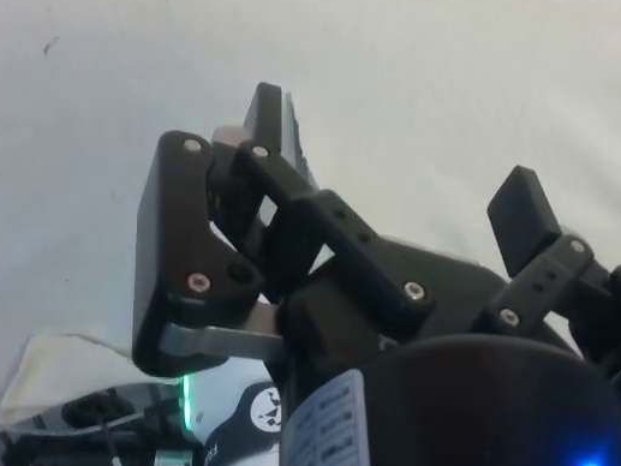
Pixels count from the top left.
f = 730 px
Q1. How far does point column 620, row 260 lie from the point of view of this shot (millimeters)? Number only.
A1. 665

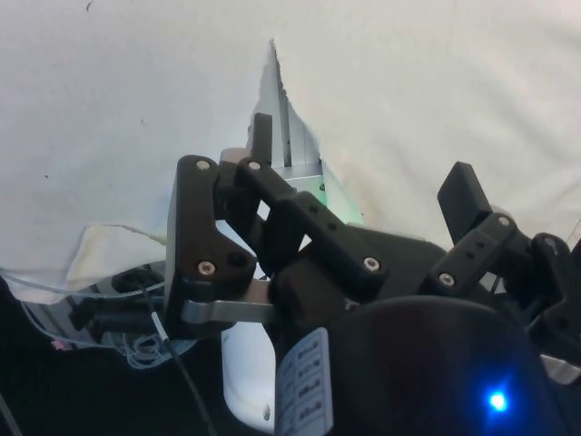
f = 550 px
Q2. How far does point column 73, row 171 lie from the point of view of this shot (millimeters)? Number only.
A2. 598

